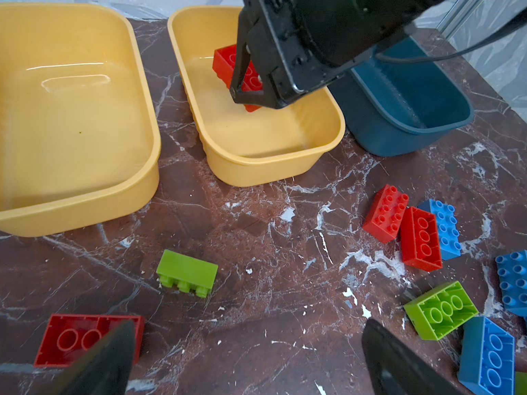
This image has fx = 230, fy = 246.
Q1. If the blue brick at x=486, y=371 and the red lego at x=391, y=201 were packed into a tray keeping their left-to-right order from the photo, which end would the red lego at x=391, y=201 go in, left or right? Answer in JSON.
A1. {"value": "left"}

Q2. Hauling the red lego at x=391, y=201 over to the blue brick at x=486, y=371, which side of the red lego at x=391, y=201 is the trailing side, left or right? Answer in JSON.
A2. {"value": "left"}

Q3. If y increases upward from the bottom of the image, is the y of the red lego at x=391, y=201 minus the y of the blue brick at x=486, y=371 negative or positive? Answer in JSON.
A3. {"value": "positive"}

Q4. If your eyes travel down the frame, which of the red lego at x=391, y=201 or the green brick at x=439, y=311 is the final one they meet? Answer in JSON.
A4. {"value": "the green brick"}

